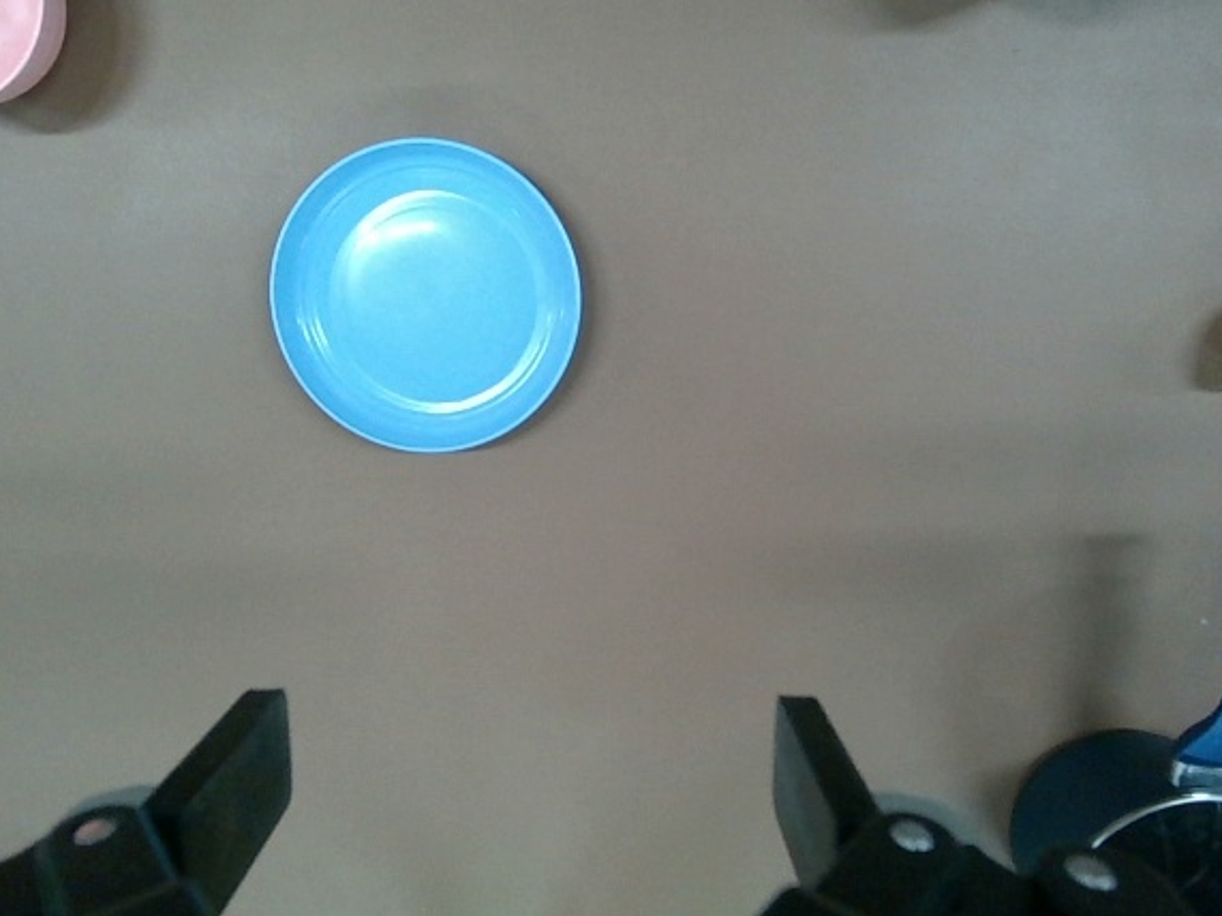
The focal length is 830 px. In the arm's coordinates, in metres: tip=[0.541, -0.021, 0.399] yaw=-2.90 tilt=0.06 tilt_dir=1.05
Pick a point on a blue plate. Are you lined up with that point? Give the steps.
Blue plate: at (424, 277)
Where the gripper would land: (595, 409)
Offset right in the image ≈ -0.112 m
Offset up in the image ≈ 0.089 m
Image right, in the arm's axes = (cos(yaw), sin(yaw)) = (cos(-2.90), sin(-2.90)) = (-0.971, -0.239)
Image up, in the arm's axes = (-sin(yaw), cos(yaw)) = (0.239, -0.971)
Move = offset right · image right + offset up · image up = -0.112 · (-0.971, -0.239) + 0.089 · (0.239, -0.971) = (0.130, -0.060) m
Goal = tip + move = (0.541, -0.021) + (0.130, -0.060) = (0.671, -0.081) m
Length of the move = √(0.130² + (-0.060)²) = 0.143 m
Lined up (within 0.02 m)? 0.143 ≥ 0.02, so no
